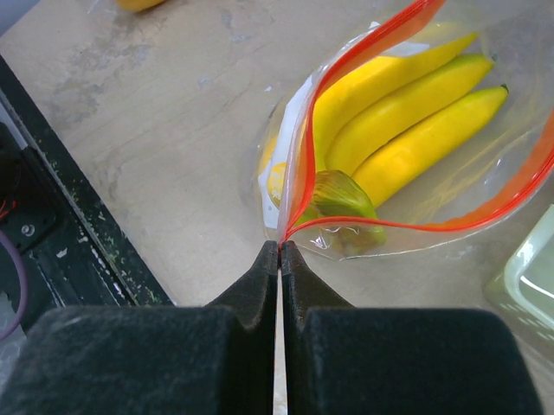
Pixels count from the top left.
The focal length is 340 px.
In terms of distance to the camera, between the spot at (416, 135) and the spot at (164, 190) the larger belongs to the spot at (164, 190).
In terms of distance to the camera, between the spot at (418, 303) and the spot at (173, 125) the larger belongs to the spot at (173, 125).
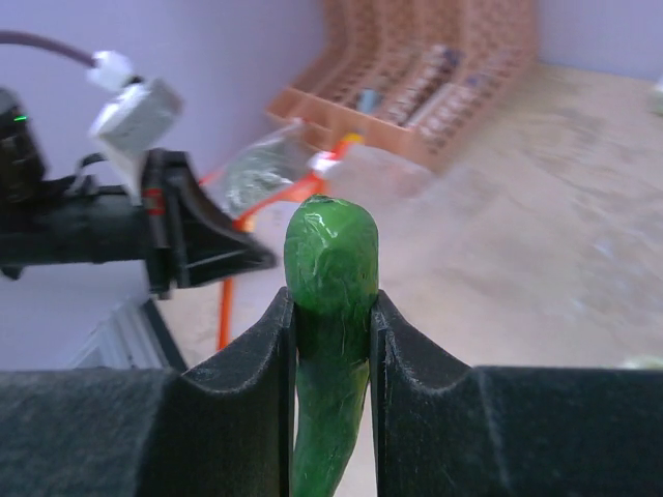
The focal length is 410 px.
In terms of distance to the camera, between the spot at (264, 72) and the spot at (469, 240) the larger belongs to the spot at (264, 72).
